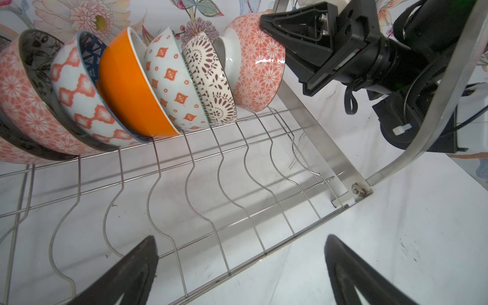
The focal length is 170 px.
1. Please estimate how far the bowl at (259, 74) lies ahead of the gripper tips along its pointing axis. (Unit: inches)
Close to 5.4 in.
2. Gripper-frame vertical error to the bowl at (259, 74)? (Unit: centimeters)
You'd move 7.1 cm up.
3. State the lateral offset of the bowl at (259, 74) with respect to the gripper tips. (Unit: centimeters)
Should be 1.9 cm to the right.
